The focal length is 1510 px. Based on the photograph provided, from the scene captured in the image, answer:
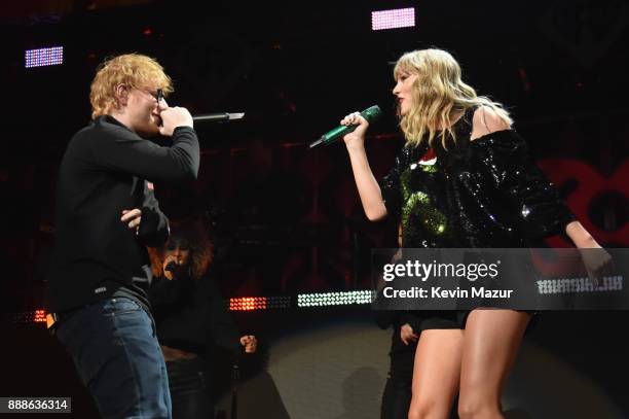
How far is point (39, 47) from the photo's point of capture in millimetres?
12680

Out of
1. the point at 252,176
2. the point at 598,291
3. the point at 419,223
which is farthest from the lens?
the point at 252,176

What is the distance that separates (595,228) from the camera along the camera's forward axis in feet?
44.4

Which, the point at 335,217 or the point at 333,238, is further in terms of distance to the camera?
the point at 335,217

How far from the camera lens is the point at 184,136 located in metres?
4.52

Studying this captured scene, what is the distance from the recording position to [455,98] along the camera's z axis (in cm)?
505

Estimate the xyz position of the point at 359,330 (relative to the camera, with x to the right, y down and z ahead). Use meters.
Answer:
(0.24, 0.65, 8.12)

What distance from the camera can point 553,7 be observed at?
1034 cm

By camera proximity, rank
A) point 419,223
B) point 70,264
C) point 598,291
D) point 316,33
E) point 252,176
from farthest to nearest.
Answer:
1. point 252,176
2. point 316,33
3. point 598,291
4. point 419,223
5. point 70,264

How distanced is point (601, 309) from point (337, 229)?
605 cm

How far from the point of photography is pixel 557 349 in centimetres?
740

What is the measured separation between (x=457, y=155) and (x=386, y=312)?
2656 mm

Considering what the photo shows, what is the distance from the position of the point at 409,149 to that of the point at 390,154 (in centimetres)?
1021

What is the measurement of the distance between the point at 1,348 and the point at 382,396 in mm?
2822

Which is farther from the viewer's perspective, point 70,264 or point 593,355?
point 593,355

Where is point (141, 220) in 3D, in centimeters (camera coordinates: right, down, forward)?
(-49, 3, 427)

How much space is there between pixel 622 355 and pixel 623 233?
6.26 metres

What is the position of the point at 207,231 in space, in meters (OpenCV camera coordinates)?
(-0.79, 0.16, 11.16)

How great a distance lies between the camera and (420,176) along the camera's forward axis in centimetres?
506

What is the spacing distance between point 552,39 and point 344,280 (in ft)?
13.4

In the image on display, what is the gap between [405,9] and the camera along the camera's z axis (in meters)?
10.9

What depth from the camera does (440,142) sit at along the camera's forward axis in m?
4.98

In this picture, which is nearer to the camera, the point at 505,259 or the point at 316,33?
the point at 505,259
